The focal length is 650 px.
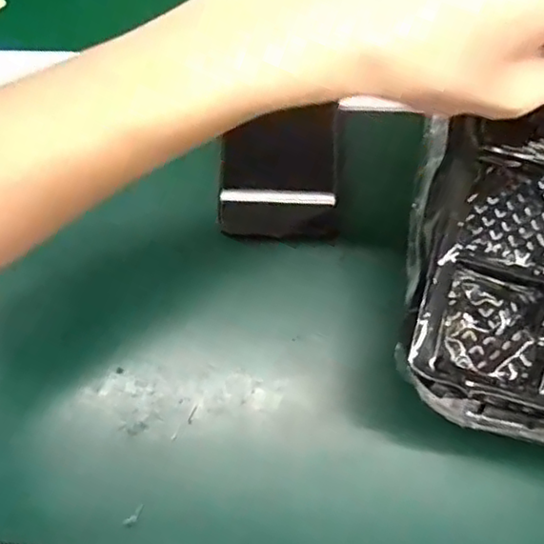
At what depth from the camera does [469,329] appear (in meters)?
0.30

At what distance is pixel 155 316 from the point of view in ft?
1.49

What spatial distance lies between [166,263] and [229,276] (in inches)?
1.76

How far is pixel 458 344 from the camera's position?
29.5 cm

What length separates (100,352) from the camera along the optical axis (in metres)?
0.45

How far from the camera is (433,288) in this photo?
0.955 ft

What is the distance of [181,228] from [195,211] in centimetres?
1.5

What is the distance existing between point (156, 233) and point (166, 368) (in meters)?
0.10

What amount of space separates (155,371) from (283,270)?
0.12 m

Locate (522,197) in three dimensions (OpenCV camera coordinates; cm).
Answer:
(11.5, -3.4, 31.6)

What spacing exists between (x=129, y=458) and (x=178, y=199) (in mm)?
181

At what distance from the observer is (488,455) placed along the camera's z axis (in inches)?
16.07

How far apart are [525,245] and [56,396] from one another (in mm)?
318

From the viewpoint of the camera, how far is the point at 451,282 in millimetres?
300

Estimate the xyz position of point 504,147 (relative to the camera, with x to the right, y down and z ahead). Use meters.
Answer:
(0.107, -0.058, 0.318)

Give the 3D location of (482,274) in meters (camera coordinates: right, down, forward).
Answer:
(0.093, 0.002, 0.305)

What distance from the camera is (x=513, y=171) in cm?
31.8

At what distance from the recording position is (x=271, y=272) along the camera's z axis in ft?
1.48
